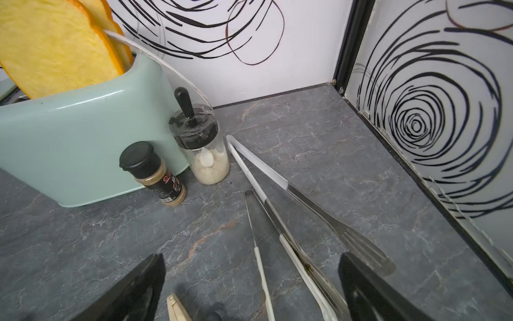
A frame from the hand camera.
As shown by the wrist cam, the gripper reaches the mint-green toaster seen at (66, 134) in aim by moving up.
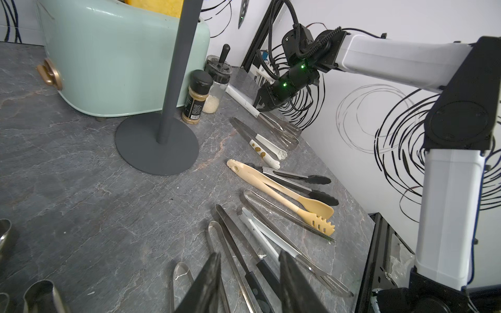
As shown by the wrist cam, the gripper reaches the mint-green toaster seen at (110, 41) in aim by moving up.
